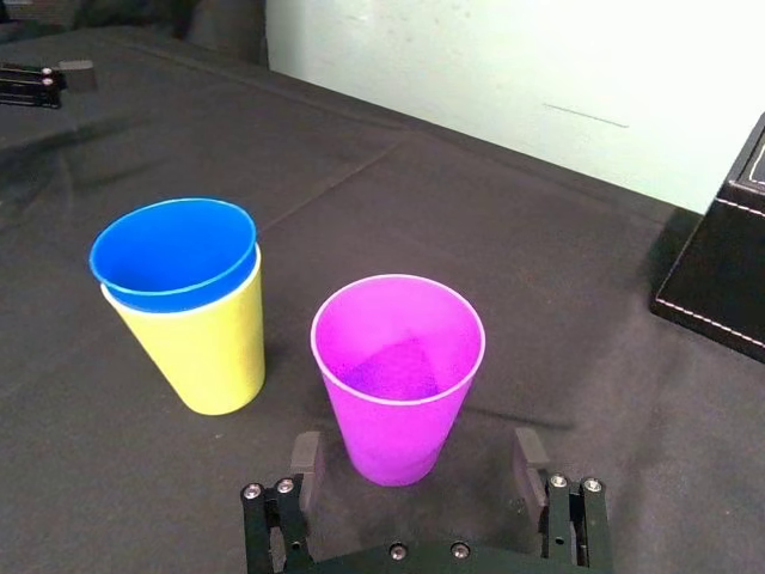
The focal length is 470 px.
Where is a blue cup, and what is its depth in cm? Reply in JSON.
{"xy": [175, 246], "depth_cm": 22.2}
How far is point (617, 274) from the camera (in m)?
0.335
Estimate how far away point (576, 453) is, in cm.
23.2
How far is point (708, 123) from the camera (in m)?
0.582
